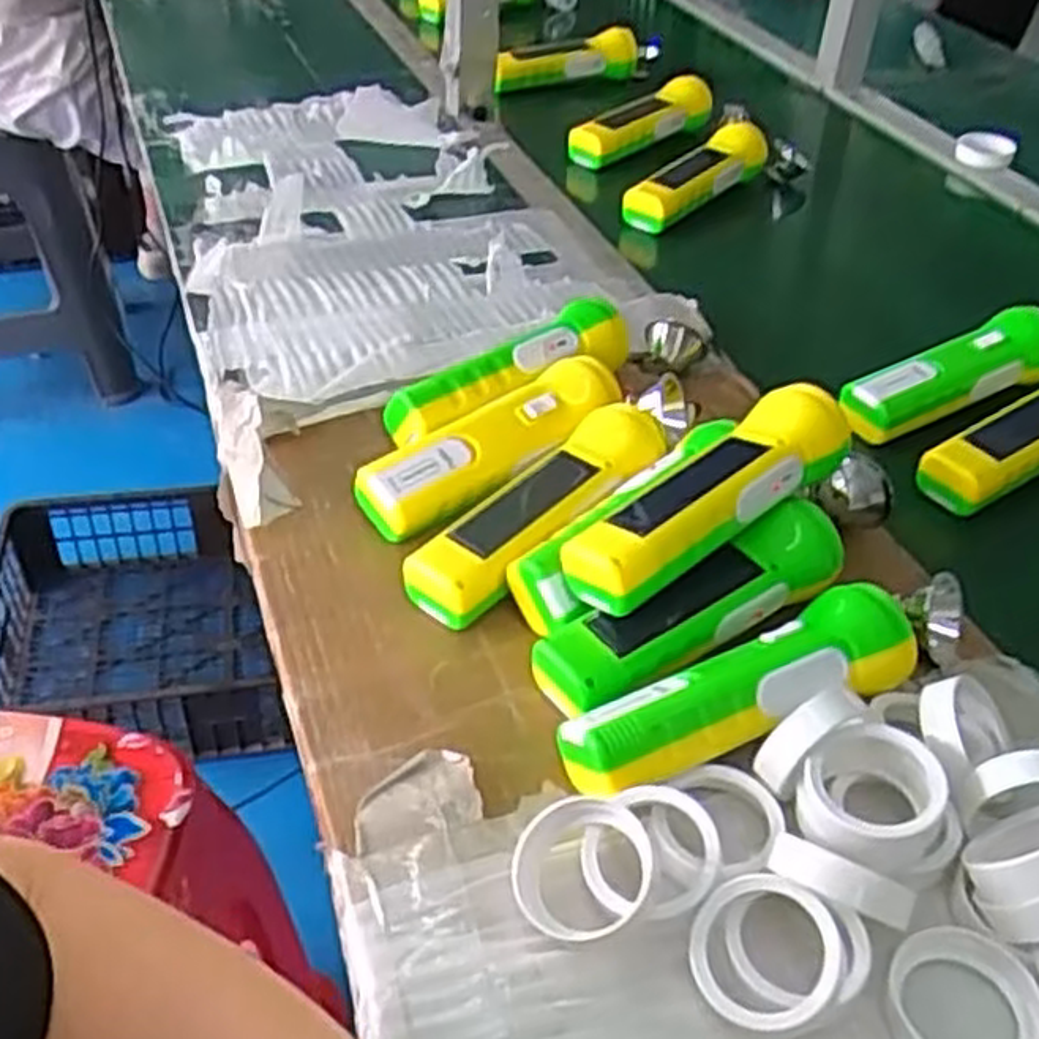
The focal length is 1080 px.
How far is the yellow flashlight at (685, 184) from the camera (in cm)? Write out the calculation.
Opposite edges: (625, 225), (763, 132)
Real size ≈ 12.7 cm
Size in the image = √((763 − 625)² + (225 − 132)²) = 166 px
Distance from the camera = focal length × real size / size in the image = 1080 × 12.7 / 166 = 82.6 cm
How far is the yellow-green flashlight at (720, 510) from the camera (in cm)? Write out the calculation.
Opposite edges: (571, 592), (840, 406)
Real size ≈ 15.1 cm
Size in the image = √((840 − 571)² + (592 − 406)²) = 327 px
Distance from the camera = focal length × real size / size in the image = 1080 × 15.1 / 327 = 49.9 cm
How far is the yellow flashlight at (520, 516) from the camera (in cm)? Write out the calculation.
Opposite edges: (417, 607), (657, 420)
Real size ≈ 15.4 cm
Size in the image = √((657 − 417)² + (607 − 420)²) = 304 px
Distance from the camera = focal length × real size / size in the image = 1080 × 15.4 / 304 = 54.7 cm
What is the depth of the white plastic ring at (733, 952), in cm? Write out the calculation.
Opposite edges: (688, 953), (871, 953)
Real size ≈ 6.4 cm
Size in the image = 871 − 688 = 183 px
Distance from the camera = focal length × real size / size in the image = 1080 × 6.4 / 183 = 37.8 cm
